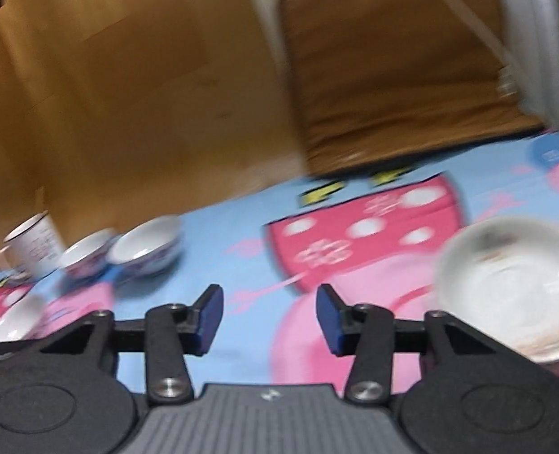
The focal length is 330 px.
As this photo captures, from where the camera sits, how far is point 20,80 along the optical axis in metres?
0.405

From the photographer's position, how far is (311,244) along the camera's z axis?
31.0 cm

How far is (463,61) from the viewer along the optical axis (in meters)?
0.412

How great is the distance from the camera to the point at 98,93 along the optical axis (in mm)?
437

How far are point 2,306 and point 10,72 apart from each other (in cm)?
39.8

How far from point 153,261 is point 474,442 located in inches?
12.53

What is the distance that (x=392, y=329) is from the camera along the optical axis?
83 millimetres

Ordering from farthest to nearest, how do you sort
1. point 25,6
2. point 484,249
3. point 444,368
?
point 25,6 > point 484,249 > point 444,368

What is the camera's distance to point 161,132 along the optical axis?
0.479 m

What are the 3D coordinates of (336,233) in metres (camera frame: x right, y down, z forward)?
(0.053, 0.006, 0.311)

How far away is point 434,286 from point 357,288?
7.2 cm

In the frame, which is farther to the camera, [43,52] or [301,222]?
[43,52]

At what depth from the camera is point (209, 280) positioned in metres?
0.310

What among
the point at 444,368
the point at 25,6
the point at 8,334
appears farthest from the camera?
the point at 25,6

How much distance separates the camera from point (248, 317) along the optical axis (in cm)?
25.1

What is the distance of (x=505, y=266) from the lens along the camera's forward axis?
0.181m

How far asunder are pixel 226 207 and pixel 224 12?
0.275 m

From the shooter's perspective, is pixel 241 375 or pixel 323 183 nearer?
pixel 241 375

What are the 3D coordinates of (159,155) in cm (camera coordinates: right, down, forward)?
(-18.9, -11.2, 49.9)

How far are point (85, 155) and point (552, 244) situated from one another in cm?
61.4

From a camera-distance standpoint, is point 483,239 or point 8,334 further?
point 8,334

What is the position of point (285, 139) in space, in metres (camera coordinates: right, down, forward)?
(0.010, -0.131, 0.494)

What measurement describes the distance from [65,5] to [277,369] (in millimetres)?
559
